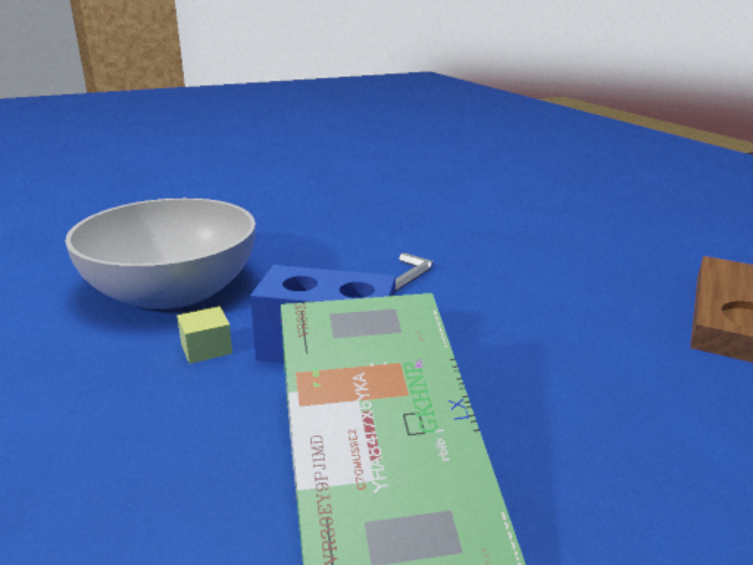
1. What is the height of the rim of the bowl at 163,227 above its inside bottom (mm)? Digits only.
40
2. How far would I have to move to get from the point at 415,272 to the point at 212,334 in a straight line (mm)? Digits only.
167
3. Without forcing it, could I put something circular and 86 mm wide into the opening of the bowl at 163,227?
yep
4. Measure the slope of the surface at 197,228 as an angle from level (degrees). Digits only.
62
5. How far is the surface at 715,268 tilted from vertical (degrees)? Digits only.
90
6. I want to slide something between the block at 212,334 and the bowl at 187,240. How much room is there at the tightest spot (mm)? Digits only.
25
